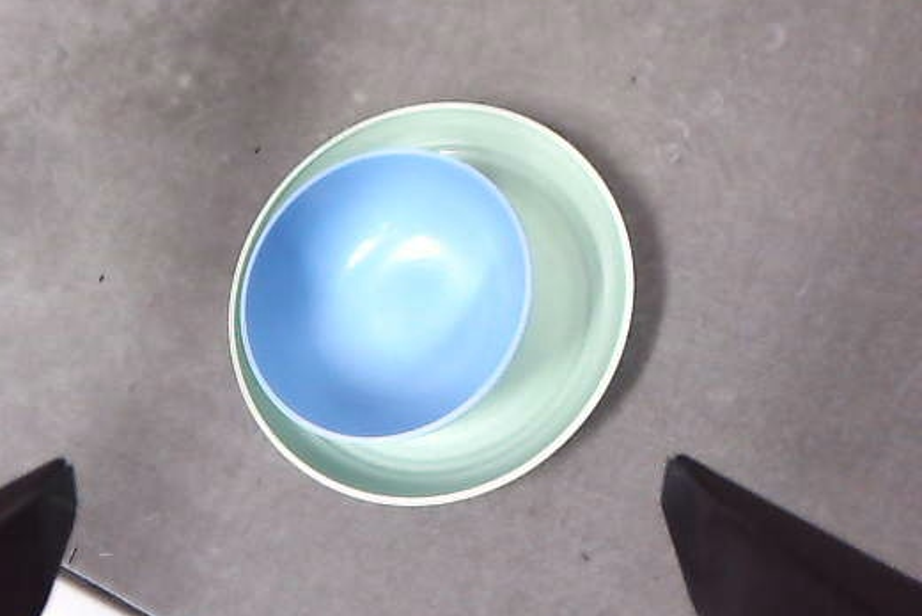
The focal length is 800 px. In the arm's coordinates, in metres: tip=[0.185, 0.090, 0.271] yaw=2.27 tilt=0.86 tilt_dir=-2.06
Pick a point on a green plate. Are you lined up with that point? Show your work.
Green plate: pixel (575, 284)
Where the gripper would land if it went straight down: (603, 581)
Error right in the picture ~ 0.002 m
Error up in the picture ~ 0.131 m
Picture right, in the arm's axes = (cos(yaw), sin(yaw)) = (cos(2.27), sin(2.27)) = (-0.644, 0.765)
Picture up, in the arm's axes = (-sin(yaw), cos(yaw)) = (-0.765, -0.644)
Move = error right * picture right + error up * picture up = 0.002 * (-0.644, 0.765) + 0.131 * (-0.765, -0.644) = (-0.102, -0.083) m
New position = tip + move = (0.185, 0.090) + (-0.102, -0.083) = (0.083, 0.007) m
Distance to move = sqrt((-0.102)**2 + (-0.083)**2) = 0.132 m
Lined up (within 0.02 m)? 0.132 >= 0.02, so no
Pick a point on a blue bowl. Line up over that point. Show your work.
Blue bowl: pixel (383, 293)
Where the gripper would land if it went straight down: (603, 581)
Error right in the picture ~ -0.094 m
Error up in the picture ~ 0.140 m
Picture right, in the arm's axes = (cos(yaw), sin(yaw)) = (cos(2.27), sin(2.27)) = (-0.644, 0.765)
Picture up, in the arm's axes = (-sin(yaw), cos(yaw)) = (-0.765, -0.644)
Move = error right * picture right + error up * picture up = -0.094 * (-0.644, 0.765) + 0.140 * (-0.765, -0.644) = (-0.047, -0.162) m
New position = tip + move = (0.185, 0.090) + (-0.047, -0.162) = (0.138, -0.072) m
Distance to move = sqrt((-0.047)**2 + (-0.162)**2) = 0.169 m
Already lined up (within 0.02 m)? 0.169 >= 0.02, so no
